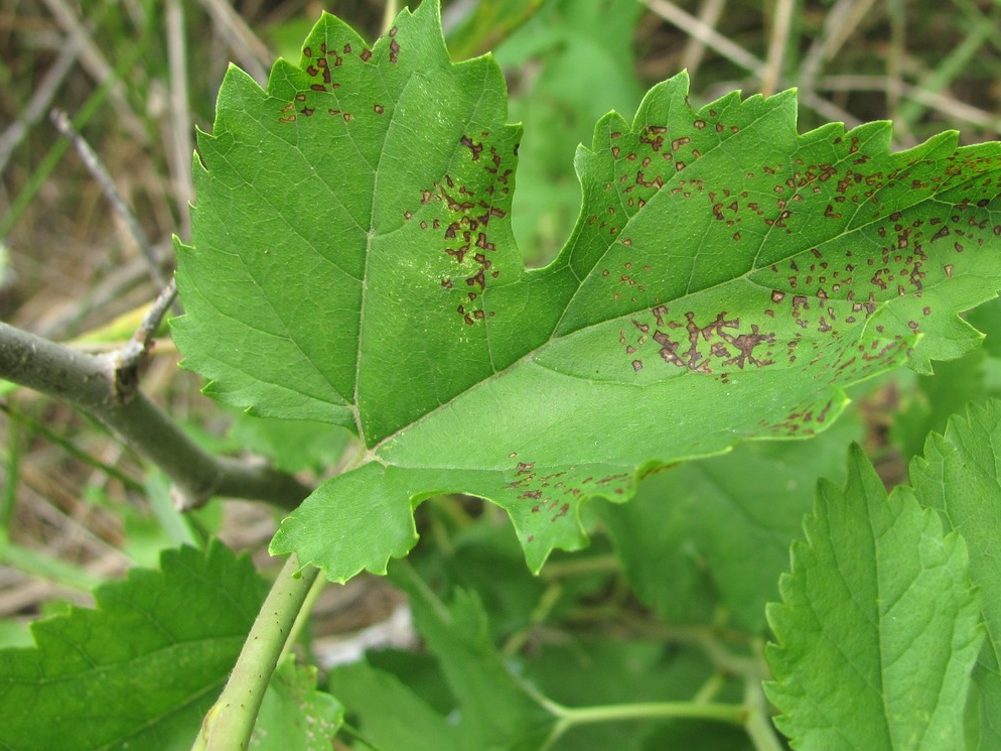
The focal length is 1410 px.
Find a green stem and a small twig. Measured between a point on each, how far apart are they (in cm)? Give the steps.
Green stem: pixel (649, 713), depth ≈ 20.1 cm
Small twig: pixel (110, 193), depth ≈ 19.9 cm
Difference across the image ≈ 10.6 cm
Depth difference = 20.1 − 19.9 = 0.2 cm
Total distance = √(difference across the image² + depth difference²) = √(10.6² + 0.2²) = 10.6 cm
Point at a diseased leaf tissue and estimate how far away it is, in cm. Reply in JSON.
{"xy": [589, 333], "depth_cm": 16.6}
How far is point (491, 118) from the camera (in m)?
0.162
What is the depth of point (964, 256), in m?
0.157
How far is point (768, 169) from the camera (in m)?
0.159
